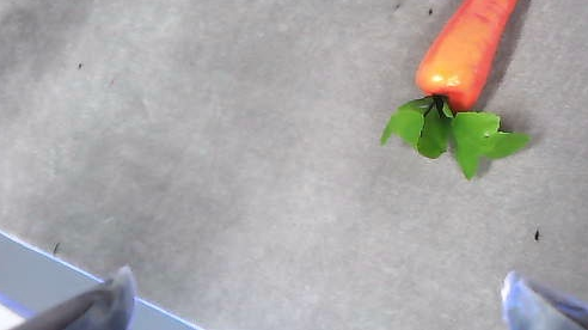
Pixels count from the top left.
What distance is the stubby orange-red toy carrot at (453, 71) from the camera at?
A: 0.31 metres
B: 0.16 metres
A
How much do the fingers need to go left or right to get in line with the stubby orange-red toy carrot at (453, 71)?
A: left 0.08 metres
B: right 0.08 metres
B
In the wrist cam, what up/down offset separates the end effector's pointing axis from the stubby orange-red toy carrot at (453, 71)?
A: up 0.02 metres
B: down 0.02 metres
A
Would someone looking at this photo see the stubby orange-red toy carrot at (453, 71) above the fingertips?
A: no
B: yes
B
